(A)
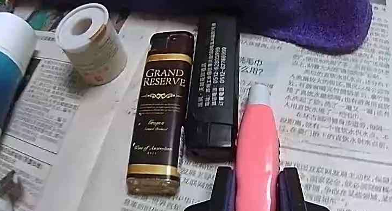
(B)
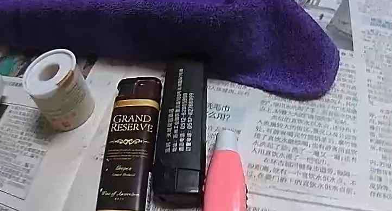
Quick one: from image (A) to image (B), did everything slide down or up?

Down.

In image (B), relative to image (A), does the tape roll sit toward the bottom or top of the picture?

Bottom.

